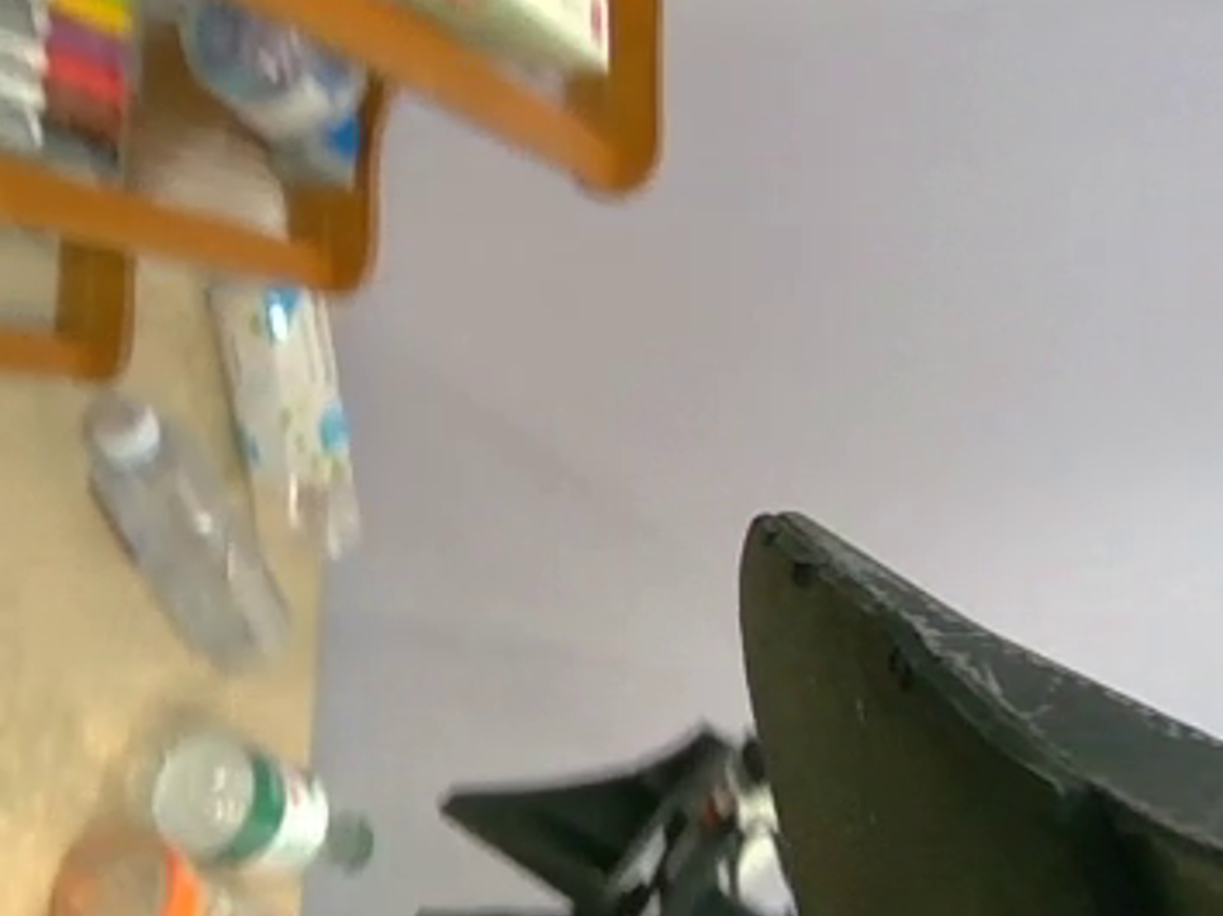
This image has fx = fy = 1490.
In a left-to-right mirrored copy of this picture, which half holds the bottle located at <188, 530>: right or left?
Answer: right
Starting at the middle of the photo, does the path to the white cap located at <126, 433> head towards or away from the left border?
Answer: towards
